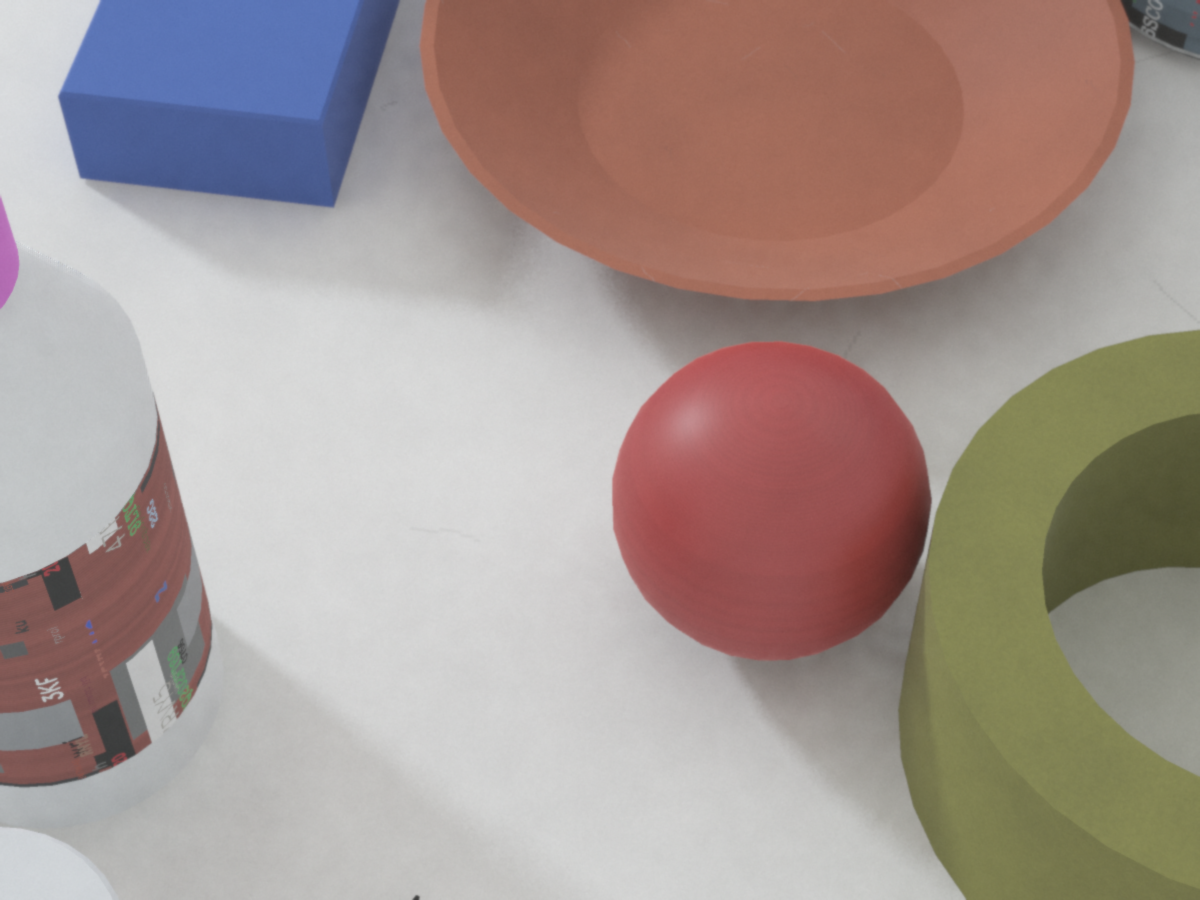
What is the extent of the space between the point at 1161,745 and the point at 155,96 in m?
0.240

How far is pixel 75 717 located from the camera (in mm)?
360

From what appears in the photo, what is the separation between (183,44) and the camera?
1.538 ft

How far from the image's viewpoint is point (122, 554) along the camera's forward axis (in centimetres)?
34.0

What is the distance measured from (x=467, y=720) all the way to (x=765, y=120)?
16.1 centimetres

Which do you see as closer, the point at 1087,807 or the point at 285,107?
the point at 1087,807

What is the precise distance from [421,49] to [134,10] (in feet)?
0.206

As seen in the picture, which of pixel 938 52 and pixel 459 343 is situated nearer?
pixel 459 343

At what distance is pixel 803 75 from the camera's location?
1.621 ft

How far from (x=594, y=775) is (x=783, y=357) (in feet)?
0.267

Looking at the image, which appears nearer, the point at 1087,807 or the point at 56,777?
the point at 1087,807

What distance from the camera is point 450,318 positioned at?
0.456 meters

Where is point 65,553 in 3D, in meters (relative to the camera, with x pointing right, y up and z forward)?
(-0.080, -0.015, 0.329)

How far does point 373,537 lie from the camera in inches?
16.65

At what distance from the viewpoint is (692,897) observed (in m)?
0.377

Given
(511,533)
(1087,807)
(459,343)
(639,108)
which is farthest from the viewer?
(639,108)

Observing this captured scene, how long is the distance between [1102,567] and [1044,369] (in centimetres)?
5.3

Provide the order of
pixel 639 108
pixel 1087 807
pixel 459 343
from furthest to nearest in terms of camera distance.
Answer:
pixel 639 108 → pixel 459 343 → pixel 1087 807

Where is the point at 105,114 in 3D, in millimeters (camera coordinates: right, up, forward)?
(-104, 70, 462)

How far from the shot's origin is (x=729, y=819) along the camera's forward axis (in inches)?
15.20

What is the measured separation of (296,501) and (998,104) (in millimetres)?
178

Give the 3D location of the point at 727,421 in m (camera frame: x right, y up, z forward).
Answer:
(0.021, 0.005, 0.370)

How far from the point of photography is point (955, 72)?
494 mm
